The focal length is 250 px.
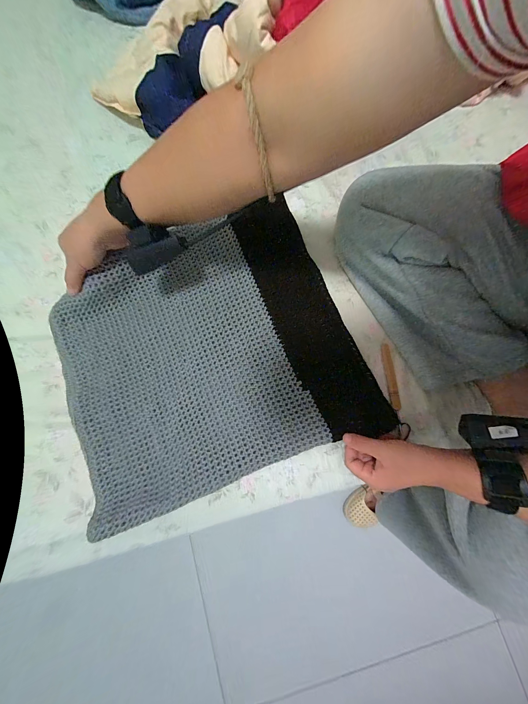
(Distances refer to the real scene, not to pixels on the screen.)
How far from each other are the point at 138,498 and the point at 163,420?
0.094m

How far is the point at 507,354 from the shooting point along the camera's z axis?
36.8 cm

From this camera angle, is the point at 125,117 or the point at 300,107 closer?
the point at 300,107

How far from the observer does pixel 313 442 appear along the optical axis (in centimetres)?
33.6

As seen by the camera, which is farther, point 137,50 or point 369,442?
point 137,50

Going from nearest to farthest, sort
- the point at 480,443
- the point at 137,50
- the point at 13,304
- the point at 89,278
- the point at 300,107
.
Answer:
the point at 300,107, the point at 480,443, the point at 89,278, the point at 13,304, the point at 137,50

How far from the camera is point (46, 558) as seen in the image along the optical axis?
0.321 metres

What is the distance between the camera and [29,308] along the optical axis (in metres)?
0.382

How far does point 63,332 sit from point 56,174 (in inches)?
11.09

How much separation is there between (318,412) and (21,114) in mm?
709

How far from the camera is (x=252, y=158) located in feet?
0.725

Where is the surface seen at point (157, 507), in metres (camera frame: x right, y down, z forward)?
(-0.127, 0.185, 0.300)

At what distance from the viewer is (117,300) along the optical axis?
364mm

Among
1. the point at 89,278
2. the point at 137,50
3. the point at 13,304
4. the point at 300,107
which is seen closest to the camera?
the point at 300,107

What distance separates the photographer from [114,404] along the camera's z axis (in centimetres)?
34.3

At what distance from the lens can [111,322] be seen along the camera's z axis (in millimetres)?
365

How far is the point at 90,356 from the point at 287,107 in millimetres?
368

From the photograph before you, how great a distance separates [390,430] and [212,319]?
300mm

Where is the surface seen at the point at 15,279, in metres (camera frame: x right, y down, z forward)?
(-0.387, -0.113, 0.392)

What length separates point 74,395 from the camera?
34.0 cm

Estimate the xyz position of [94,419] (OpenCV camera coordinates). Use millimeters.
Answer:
(-226, 90, 335)

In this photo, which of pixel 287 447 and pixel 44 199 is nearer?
pixel 287 447

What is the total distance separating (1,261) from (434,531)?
34.42 inches
